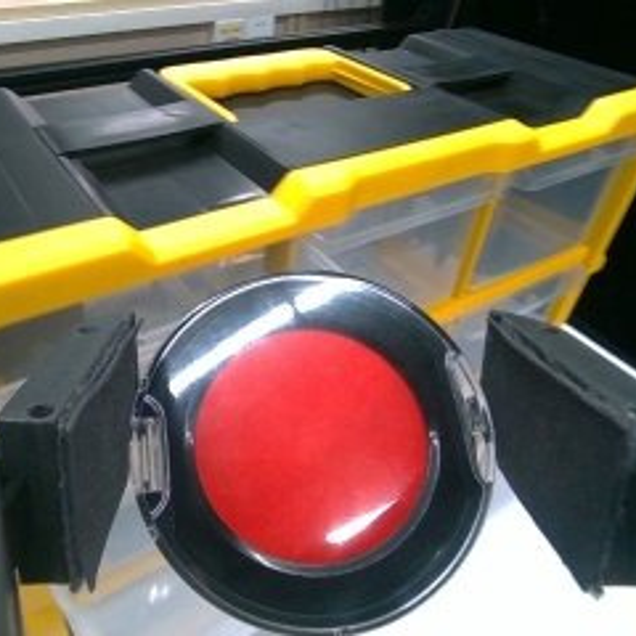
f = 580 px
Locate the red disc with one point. column 311, row 446
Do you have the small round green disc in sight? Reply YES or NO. NO
